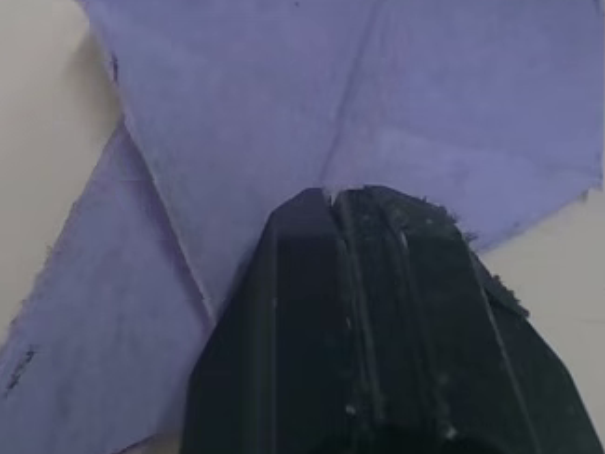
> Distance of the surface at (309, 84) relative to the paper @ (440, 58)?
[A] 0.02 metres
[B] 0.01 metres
A
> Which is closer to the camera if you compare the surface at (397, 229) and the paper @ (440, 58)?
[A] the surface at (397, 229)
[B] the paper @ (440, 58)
A
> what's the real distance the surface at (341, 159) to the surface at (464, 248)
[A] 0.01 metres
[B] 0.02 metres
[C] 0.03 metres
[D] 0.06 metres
C
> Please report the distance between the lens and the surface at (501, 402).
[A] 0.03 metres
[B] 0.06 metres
B
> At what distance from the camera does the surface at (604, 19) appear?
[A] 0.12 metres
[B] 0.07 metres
A
